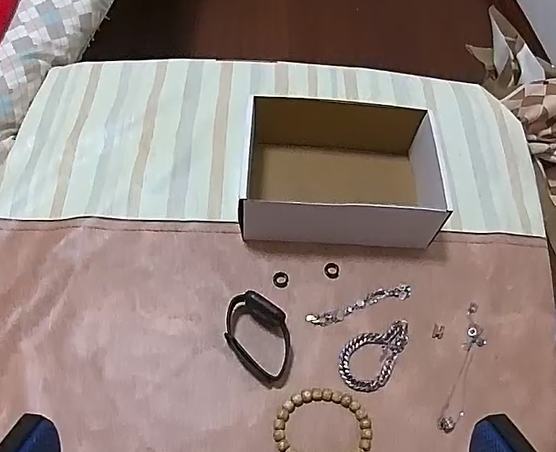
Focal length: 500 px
How far into the scene is the surface at column 340, row 110, counting from the camera?
A: 18 inches B: 28 inches
Answer:
A
Depth estimate for the surface at column 24, row 25, please.
A: 22 inches B: 36 inches
Answer:
A
Work out how far the surface at column 366, row 85 is from the camera's viewpoint.
A: 22 inches B: 16 inches C: 8 inches D: 11 inches
Answer:
A
How far from the surface at column 366, row 85 is the surface at column 435, row 423?
A: 6 inches B: 10 inches C: 15 inches D: 23 inches
Answer:
C
If I'm looking through this camera, how far away is the surface at column 435, row 423?
A: 25 inches B: 43 inches C: 15 inches
Answer:
C
Looking at this photo, what's the depth of the surface at column 55, row 302?
A: 16 inches B: 25 inches
Answer:
A
